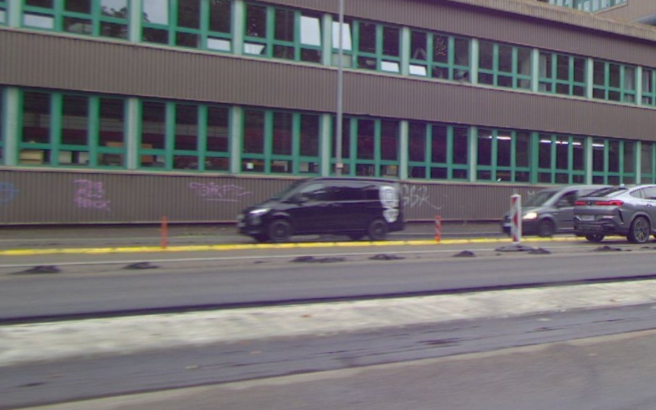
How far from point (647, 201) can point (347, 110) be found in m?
13.4

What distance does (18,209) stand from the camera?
23992 millimetres

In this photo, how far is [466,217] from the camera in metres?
30.8

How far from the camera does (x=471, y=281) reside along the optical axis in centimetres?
999

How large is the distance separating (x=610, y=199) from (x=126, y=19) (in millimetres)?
17605

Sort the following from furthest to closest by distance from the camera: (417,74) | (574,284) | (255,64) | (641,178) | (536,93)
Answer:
1. (641,178)
2. (536,93)
3. (417,74)
4. (255,64)
5. (574,284)

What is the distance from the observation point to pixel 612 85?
41.0 meters

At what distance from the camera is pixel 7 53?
2380cm

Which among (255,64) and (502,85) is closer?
(255,64)

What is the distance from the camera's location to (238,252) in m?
12.5

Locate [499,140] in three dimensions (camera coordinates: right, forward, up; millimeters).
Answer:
(10072, 38921, 3655)

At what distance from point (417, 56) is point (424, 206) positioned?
928 cm

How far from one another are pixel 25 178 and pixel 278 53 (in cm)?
969

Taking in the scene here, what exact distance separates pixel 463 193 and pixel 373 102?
5845mm

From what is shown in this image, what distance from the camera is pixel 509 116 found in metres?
31.3

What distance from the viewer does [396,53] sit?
2911cm

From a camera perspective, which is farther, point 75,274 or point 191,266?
point 191,266

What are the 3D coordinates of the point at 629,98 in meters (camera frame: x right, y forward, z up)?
(16.21, 34.77, 5.52)

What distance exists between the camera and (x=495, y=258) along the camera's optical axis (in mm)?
12068

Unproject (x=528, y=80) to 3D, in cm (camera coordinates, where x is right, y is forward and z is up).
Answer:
(970, 3195, 582)

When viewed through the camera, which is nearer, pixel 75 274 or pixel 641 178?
pixel 75 274

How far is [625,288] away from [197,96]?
1948 centimetres

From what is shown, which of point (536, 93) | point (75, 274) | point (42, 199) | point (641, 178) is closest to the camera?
point (75, 274)
